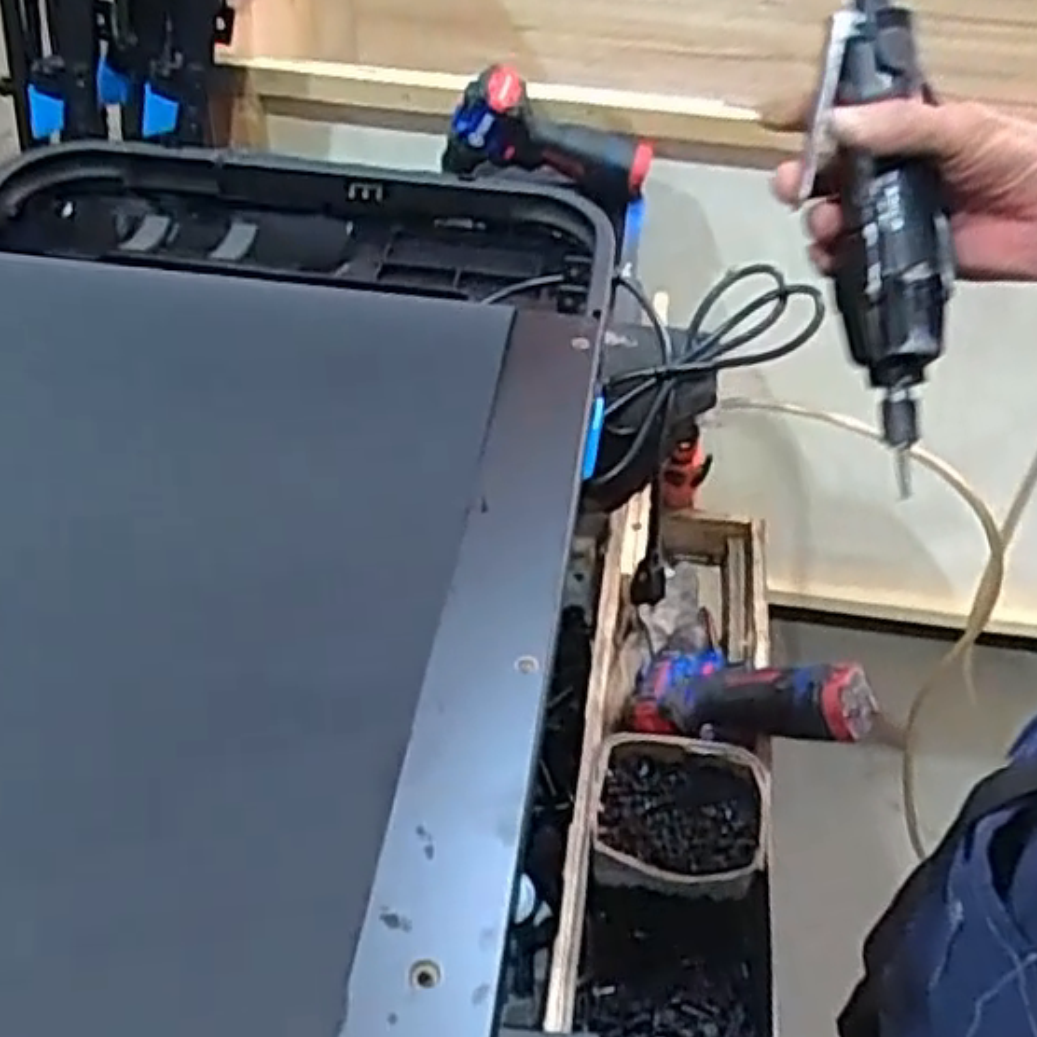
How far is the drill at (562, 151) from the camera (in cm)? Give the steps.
Edge pixels: (451, 114), (652, 156)
True size ≈ 21.4 cm
Size in the image = √((652 - 451)² + (156 - 114)²) = 205 px
Focal length ≈ 1130 px
Depth = focal length × true size / size in the image = 1130 × 21.4 / 205 = 118.0 cm
